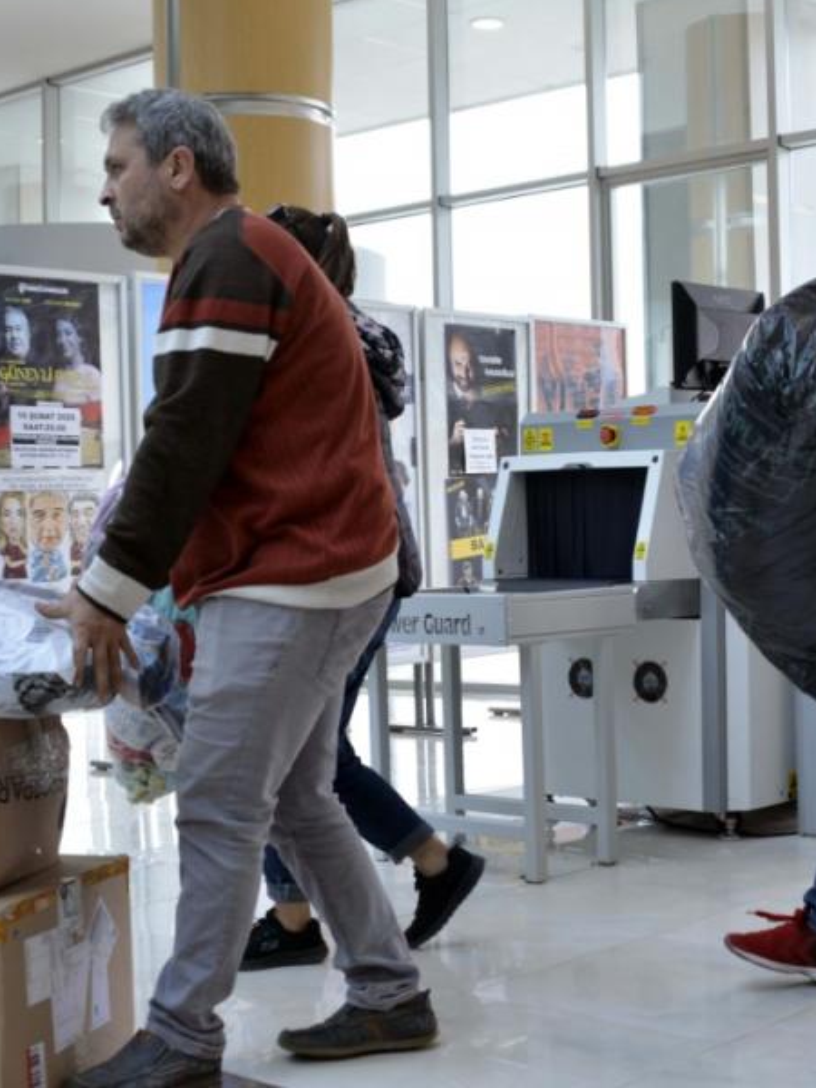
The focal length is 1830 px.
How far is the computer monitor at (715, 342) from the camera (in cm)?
479.7
